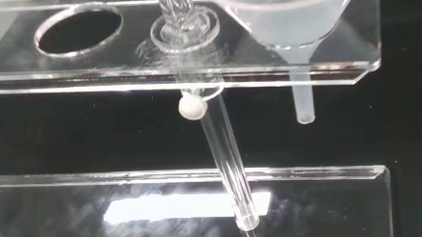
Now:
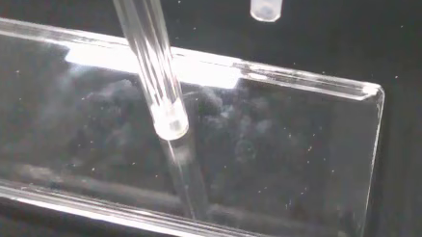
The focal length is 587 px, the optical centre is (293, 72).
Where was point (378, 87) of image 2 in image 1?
[383, 167]
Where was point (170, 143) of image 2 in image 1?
[247, 232]
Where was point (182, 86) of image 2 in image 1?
[252, 192]
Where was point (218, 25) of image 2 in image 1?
[263, 146]
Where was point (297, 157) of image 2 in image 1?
[338, 225]
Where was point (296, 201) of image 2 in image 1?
out of view
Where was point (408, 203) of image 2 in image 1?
out of view
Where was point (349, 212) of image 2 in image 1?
out of view
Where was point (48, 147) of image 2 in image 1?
out of view
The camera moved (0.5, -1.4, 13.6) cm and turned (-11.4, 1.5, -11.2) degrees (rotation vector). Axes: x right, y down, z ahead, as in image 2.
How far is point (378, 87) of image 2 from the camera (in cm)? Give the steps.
Match in image 1: (383, 167)
Lens distortion: small
Without the rotation = (383, 167) rotated by (11.4, -1.5, 11.2) degrees = (358, 64)
Parallax in y = 64 − 87 = -23 px
Pixels from centre = 64 − 72 = -8 px
Depth = (focal length × move down − pixels from centre × move ahead) / parallax = (587 × (-1.4) − (-8) × 13.6) / (-23) = (-821.8 − (-108.8)) / (-23) = -713 / (-23) = 31.0 cm
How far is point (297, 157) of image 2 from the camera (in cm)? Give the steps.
Match in image 1: (338, 225)
Lens distortion: small
Without the rotation = (338, 225) rotated by (11.4, -1.5, 11.2) degrees = (303, 110)
Parallax in y = 110 − 157 = -47 px
Pixels from centre = 110 − 72 = 38 px
Depth = (focal length × move down − pixels from centre × move ahead) / parallax = (587 × (-1.4) − 38 × 13.6) / (-47) = (-821.8 − 516.8) / (-47) = -1338.6 / (-47) = 28.5 cm
